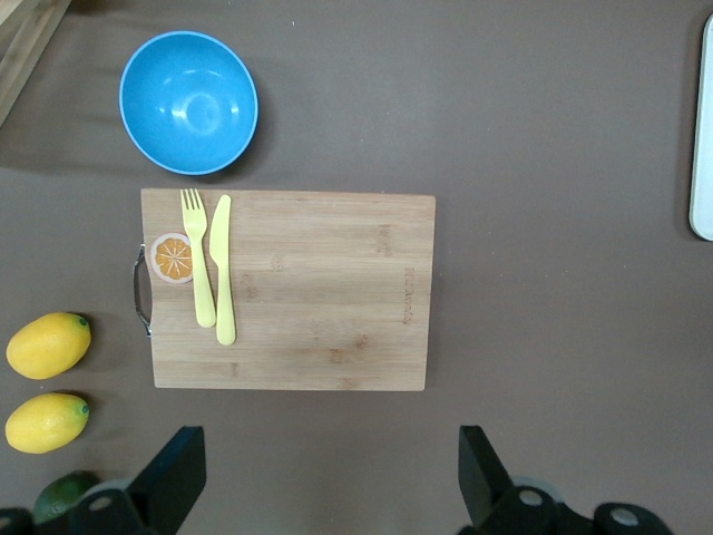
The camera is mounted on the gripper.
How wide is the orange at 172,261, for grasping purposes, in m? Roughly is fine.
0.05 meters
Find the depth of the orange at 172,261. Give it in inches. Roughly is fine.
19 inches
